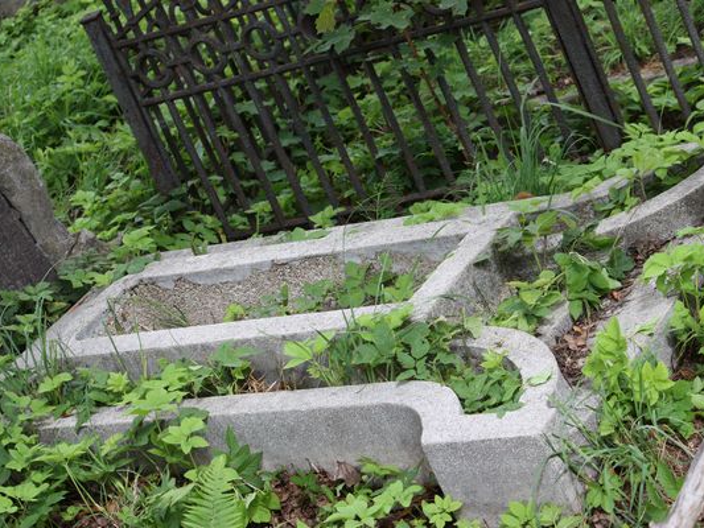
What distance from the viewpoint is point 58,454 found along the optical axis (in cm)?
417

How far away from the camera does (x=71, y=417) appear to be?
4.42 meters

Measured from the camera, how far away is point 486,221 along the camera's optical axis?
471 cm

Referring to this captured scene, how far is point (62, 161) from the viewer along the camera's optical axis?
741cm

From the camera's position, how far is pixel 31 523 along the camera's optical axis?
13.3 ft

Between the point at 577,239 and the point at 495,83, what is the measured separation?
238 cm

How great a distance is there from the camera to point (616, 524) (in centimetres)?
328

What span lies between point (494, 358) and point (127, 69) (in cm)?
302

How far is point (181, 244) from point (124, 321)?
946mm

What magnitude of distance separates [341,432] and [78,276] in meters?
2.00

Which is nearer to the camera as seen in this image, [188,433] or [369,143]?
[188,433]

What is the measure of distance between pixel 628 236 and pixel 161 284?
1.94 meters

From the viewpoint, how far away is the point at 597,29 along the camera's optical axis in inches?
271

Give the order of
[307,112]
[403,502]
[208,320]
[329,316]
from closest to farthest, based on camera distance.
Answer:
[403,502], [329,316], [208,320], [307,112]

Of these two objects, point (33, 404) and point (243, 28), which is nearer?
point (33, 404)

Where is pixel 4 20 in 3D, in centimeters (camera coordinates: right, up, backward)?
(-299, 210, -1074)

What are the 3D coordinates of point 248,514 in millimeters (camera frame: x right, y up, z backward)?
(-319, -776, -3861)

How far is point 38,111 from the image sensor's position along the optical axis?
8.04 meters

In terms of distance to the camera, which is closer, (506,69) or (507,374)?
(507,374)

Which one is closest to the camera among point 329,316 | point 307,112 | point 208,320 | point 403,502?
point 403,502

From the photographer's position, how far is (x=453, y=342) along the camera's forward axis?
3.98 metres

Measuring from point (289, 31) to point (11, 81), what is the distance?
11.8 ft

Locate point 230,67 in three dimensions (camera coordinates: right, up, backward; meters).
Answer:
(-0.70, 1.12, -7.13)
